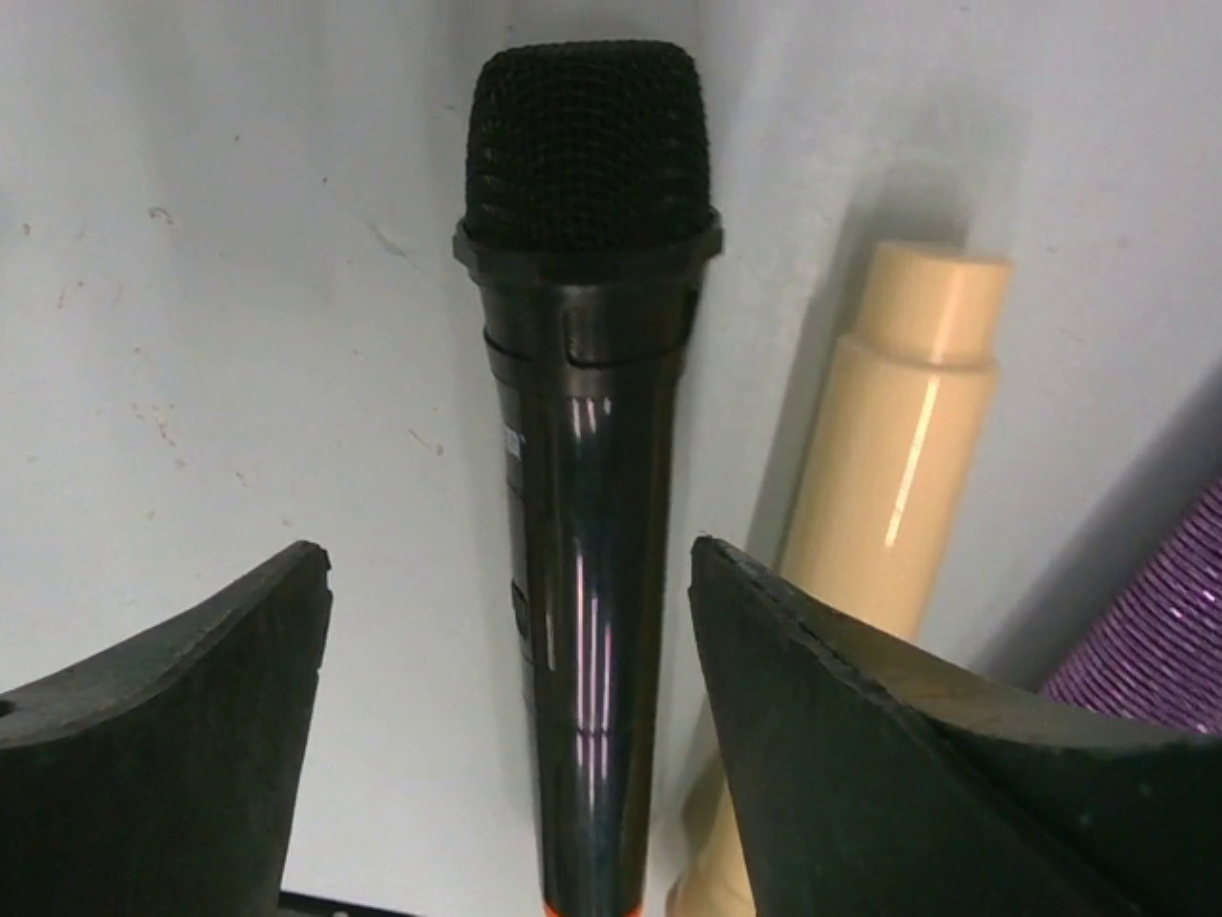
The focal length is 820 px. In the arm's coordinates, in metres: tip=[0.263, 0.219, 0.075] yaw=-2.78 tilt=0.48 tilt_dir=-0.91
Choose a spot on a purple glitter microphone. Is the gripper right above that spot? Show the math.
Purple glitter microphone: pixel (1192, 660)
Spot straight below the gripper: (524, 501)
Offset right in the image ~ 0.145 m
Offset up in the image ~ -0.036 m
Image right, in the arm's axes = (cos(yaw), sin(yaw)) = (cos(-2.78), sin(-2.78)) = (-0.935, -0.354)
Image up, in the arm's axes = (-sin(yaw), cos(yaw)) = (0.354, -0.935)
Move = offset right * image right + offset up * image up = 0.145 * (-0.935, -0.354) + (-0.036) * (0.354, -0.935) = (-0.148, -0.018) m
Target = tip + move = (0.263, 0.219) + (-0.148, -0.018) = (0.115, 0.201) m
Length of the move = sqrt((-0.148)**2 + (-0.018)**2) = 0.149 m
Lined up (within 0.02 m)? 0.149 >= 0.02, so no
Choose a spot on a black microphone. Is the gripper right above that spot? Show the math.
Black microphone: pixel (590, 234)
Spot straight below the gripper: (524, 501)
Offset right in the image ~ 0.011 m
Offset up in the image ~ 0.056 m
Image right, in the arm's axes = (cos(yaw), sin(yaw)) = (cos(-2.78), sin(-2.78)) = (-0.935, -0.354)
Image up, in the arm's axes = (-sin(yaw), cos(yaw)) = (0.354, -0.935)
Move = offset right * image right + offset up * image up = 0.011 * (-0.935, -0.354) + 0.056 * (0.354, -0.935) = (0.010, -0.056) m
Target = tip + move = (0.263, 0.219) + (0.010, -0.056) = (0.273, 0.163) m
Length of the move = sqrt(0.010**2 + (-0.056)**2) = 0.057 m
Lined up (within 0.02 m)? 0.057 >= 0.02, so no
